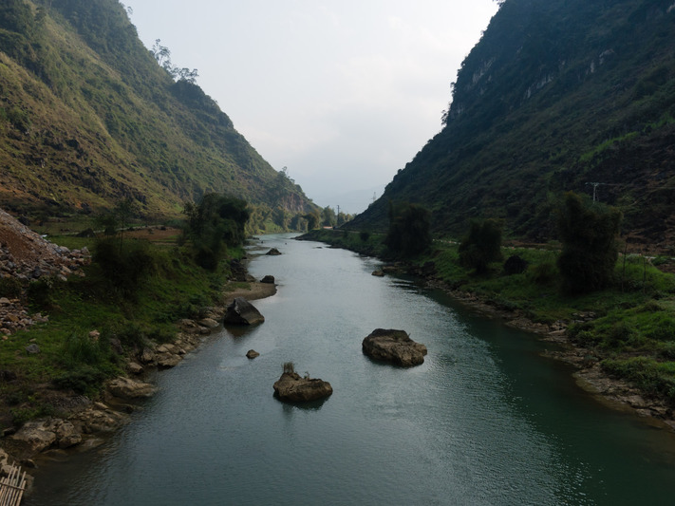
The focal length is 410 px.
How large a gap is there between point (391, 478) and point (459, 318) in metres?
32.9

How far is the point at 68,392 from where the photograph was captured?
23328 millimetres

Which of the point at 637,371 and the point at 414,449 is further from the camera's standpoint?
the point at 637,371

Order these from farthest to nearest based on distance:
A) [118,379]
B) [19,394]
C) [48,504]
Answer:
[118,379]
[19,394]
[48,504]

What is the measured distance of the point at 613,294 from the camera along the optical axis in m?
43.0

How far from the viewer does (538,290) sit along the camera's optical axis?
52.7m

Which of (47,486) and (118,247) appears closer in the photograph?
(47,486)

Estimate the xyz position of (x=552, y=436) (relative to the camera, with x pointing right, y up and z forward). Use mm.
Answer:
(12347, -10543, 23677)

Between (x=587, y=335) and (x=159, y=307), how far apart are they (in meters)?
41.0

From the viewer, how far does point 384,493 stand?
18621 millimetres

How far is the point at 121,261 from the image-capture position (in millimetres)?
38229

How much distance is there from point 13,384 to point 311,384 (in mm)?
16673

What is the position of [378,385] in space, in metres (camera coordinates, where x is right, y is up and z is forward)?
(3.02, -9.82, 30.51)

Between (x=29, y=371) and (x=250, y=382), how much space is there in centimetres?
1323

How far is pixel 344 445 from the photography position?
73.3 ft

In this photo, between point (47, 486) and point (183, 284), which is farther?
point (183, 284)

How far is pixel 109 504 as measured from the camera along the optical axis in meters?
17.2

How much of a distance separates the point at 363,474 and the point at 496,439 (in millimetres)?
8391

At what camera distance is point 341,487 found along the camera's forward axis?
19.0 meters

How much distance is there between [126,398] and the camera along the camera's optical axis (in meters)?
26.1

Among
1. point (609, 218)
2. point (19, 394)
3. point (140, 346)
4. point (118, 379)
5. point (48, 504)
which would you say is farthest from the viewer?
point (609, 218)

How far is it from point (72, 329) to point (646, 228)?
72.6 m

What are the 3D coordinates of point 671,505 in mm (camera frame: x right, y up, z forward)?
(14528, -10978, 17846)
